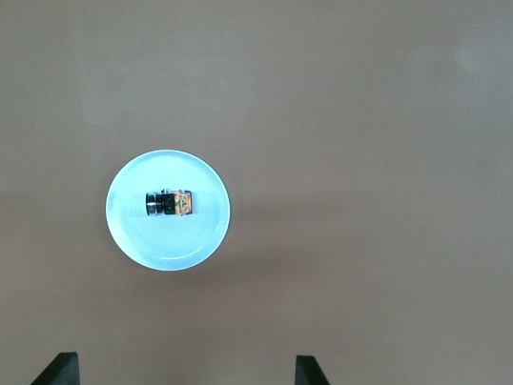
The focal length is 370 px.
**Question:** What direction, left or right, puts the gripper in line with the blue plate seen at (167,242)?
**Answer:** left

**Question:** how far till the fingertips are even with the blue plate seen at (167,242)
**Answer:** ~418 millimeters

